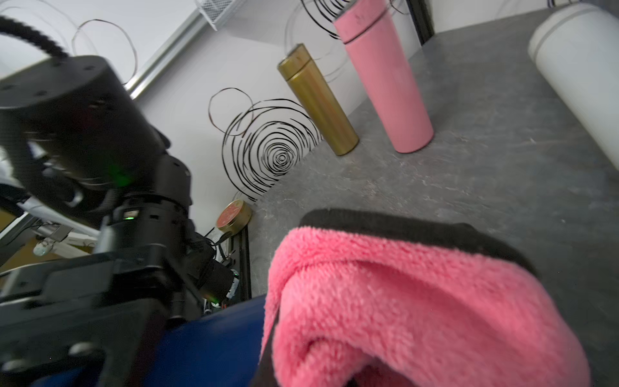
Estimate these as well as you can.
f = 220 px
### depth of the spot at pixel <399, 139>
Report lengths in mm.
355 mm

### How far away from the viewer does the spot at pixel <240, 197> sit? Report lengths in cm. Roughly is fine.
70 cm

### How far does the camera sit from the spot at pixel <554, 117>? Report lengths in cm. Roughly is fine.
25 cm

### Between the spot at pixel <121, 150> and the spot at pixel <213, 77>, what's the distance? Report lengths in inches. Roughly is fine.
20 in

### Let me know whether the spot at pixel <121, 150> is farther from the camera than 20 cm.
no

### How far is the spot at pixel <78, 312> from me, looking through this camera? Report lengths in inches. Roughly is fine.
3 in

